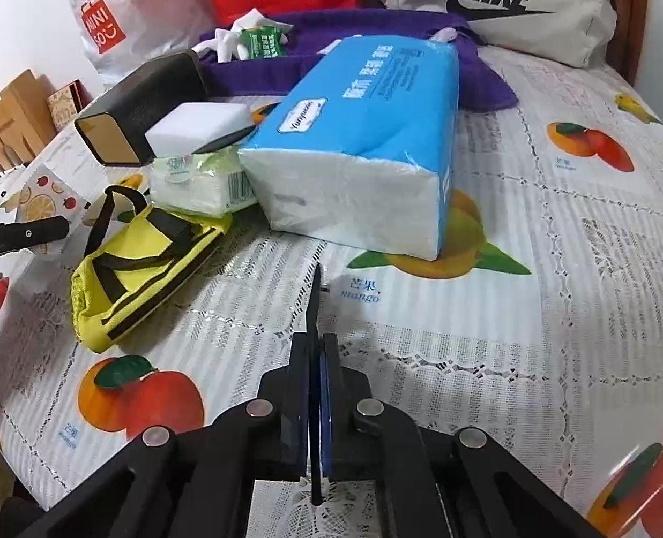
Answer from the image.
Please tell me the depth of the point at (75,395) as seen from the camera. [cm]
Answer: 13.1 cm
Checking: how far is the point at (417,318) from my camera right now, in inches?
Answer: 5.3 in
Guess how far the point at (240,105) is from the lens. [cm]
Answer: 21.6 cm
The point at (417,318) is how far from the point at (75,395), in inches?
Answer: 7.2 in
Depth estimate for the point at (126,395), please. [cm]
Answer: 13.0 cm
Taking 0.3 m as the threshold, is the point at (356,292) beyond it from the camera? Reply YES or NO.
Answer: NO
